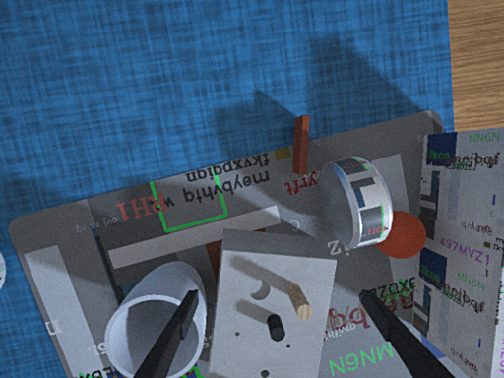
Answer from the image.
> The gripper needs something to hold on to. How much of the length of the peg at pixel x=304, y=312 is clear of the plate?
~34 mm
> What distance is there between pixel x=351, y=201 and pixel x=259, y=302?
~120 mm
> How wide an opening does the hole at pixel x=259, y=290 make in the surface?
~19 mm
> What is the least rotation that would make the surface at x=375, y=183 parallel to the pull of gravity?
~60 degrees
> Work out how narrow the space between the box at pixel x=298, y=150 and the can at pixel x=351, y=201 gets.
~16 mm
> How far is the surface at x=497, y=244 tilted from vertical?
~0 degrees
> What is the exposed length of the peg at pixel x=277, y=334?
~19 mm
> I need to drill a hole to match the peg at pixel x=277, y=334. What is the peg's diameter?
~13 mm
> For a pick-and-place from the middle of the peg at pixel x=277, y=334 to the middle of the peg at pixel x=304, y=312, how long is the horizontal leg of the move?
~33 mm
